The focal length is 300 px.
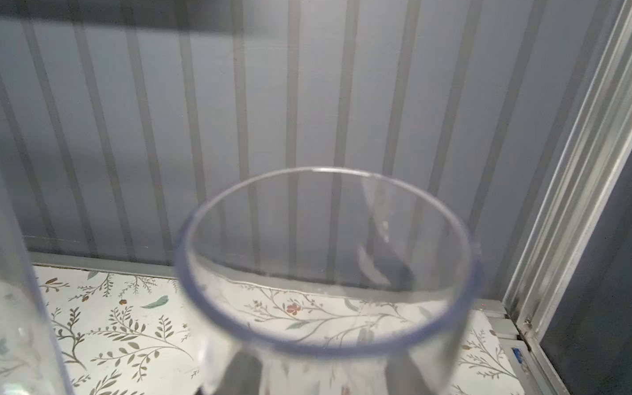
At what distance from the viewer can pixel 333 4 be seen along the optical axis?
10.92 inches

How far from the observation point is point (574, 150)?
0.996ft

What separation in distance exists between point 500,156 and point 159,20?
385 millimetres

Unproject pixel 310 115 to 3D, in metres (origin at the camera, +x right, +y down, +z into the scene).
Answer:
(-0.006, -0.085, 0.326)

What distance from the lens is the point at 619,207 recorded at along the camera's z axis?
280mm

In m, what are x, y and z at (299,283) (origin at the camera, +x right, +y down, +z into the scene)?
(-0.005, 0.025, 0.094)

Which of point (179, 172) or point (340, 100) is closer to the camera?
point (340, 100)

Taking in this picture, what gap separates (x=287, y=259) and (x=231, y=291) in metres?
0.02

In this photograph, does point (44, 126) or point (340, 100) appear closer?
point (340, 100)

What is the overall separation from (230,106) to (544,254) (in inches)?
15.74

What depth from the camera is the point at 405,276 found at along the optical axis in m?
0.07

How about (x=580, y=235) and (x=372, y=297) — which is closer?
(x=372, y=297)

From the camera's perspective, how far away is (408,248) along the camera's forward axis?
6.5 cm

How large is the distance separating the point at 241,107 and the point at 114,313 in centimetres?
25.4

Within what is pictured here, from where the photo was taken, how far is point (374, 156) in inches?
13.33

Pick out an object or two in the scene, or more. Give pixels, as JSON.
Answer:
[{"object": "upright wine glass", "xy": [328, 257]}]

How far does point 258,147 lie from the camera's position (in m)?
0.35

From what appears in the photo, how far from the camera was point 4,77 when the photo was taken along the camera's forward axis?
342mm
